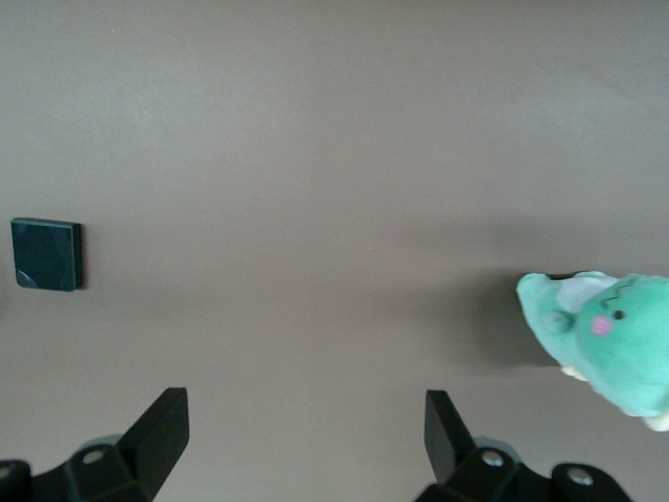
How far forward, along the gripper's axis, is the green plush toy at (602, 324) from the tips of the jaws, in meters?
0.180 m
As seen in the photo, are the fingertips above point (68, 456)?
yes
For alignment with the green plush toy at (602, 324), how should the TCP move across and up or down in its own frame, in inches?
9.6 in right / 1.0 in down
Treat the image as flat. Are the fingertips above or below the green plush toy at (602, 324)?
below
